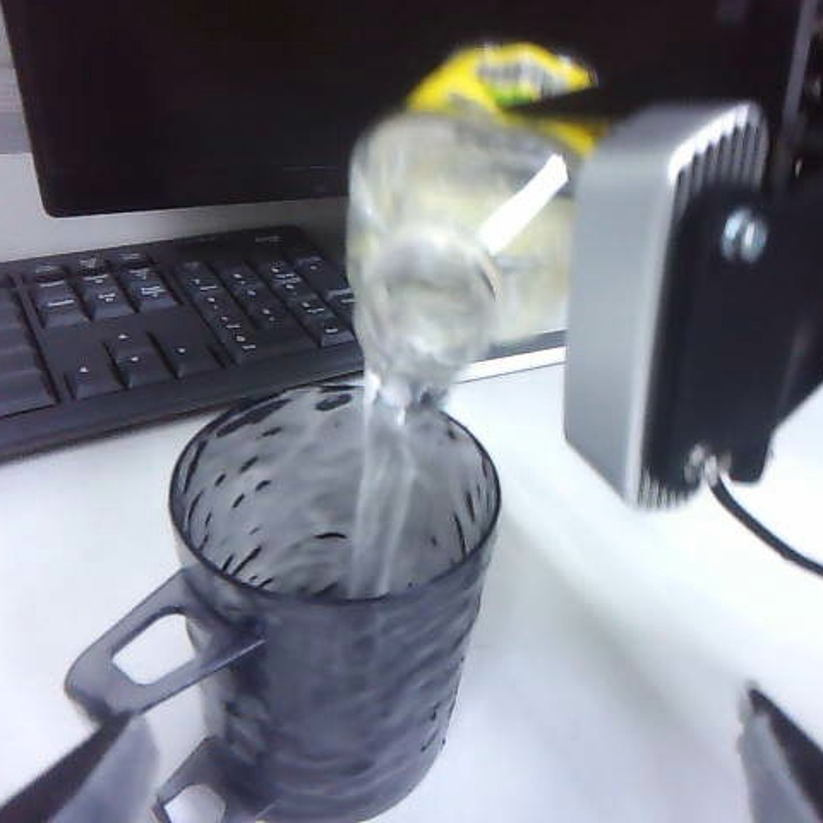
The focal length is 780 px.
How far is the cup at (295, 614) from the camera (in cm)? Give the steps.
Actual span ≈ 7.2 cm
Endpoints: (169, 580), (462, 660)
Span in the image = √((462 - 169)² + (660 - 580)²) = 304 px
Depth = focal length · actual span / span in the image = 780 · 7.2 / 304 = 18.5 cm
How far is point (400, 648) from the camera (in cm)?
17.2
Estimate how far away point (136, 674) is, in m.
0.24
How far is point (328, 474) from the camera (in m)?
0.23
